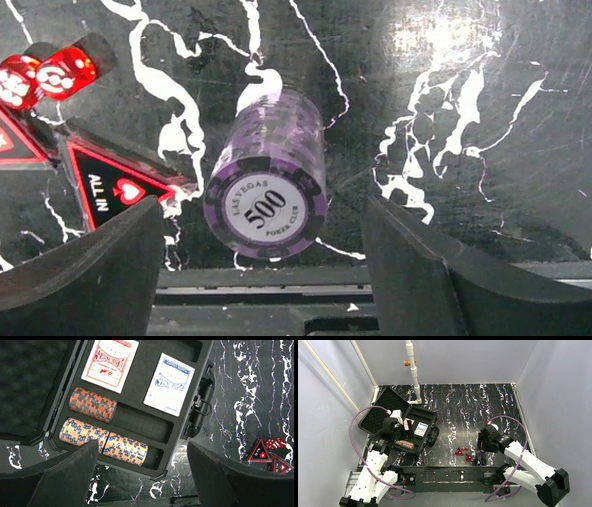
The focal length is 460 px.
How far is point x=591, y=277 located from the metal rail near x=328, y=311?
5.3 inches
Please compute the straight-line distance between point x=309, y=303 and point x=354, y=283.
1.2 inches
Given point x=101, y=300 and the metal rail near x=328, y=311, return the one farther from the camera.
the metal rail near x=328, y=311
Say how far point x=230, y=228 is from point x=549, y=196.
6.0 inches
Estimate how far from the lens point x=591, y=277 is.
9.4 inches
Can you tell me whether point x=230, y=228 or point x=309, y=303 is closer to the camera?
point x=230, y=228
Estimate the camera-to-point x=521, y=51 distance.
7.3 inches
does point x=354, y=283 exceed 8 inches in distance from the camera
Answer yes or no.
yes
